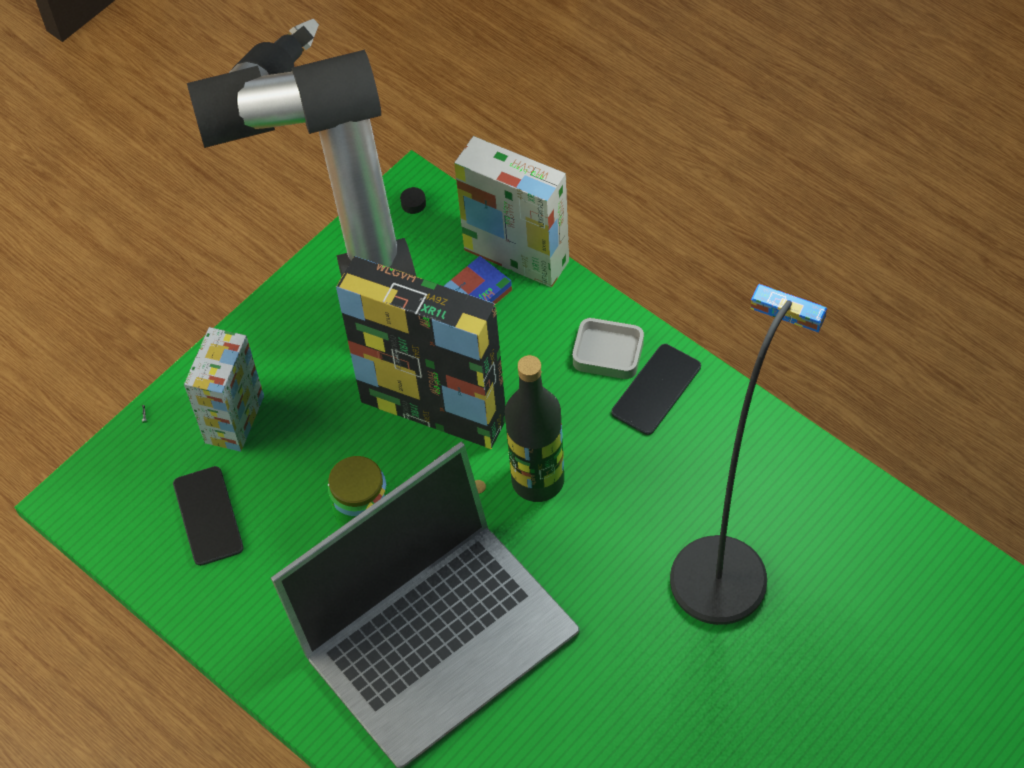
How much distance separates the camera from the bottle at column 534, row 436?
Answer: About 2.66 metres.
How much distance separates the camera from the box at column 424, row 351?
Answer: About 2.71 metres.
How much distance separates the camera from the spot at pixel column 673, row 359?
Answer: About 2.92 metres.
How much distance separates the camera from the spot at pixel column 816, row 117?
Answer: About 4.22 metres.
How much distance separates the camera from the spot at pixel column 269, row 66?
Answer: About 2.81 metres.
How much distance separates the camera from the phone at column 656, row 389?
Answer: About 2.90 metres.
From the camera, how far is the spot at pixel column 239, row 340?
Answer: About 2.79 metres.
